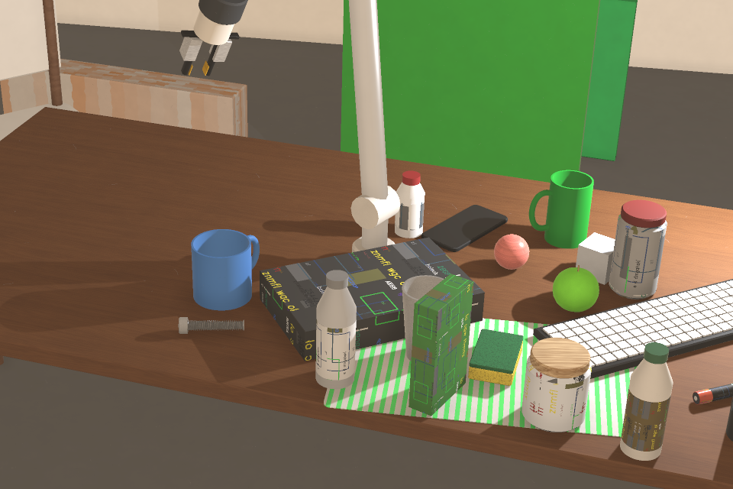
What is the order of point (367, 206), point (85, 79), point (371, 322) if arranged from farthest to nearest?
1. point (85, 79)
2. point (367, 206)
3. point (371, 322)

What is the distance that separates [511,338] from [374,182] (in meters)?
0.338

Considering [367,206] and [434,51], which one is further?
[434,51]

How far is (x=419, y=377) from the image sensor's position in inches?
67.73

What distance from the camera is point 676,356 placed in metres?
1.885

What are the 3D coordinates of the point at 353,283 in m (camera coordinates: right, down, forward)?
(-0.020, 0.058, 1.938)

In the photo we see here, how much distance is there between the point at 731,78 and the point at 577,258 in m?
3.157

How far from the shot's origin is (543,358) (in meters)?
1.684

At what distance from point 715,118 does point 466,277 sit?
9.560ft

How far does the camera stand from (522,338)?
1.864m

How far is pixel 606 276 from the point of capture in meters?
2.054

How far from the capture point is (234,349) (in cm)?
186.7

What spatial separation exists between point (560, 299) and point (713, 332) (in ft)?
0.756

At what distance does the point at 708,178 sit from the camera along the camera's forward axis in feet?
13.727

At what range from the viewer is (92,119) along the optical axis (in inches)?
101.01

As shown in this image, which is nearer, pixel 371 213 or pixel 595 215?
pixel 371 213

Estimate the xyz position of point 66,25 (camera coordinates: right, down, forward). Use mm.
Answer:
(-1226, -893, 5265)
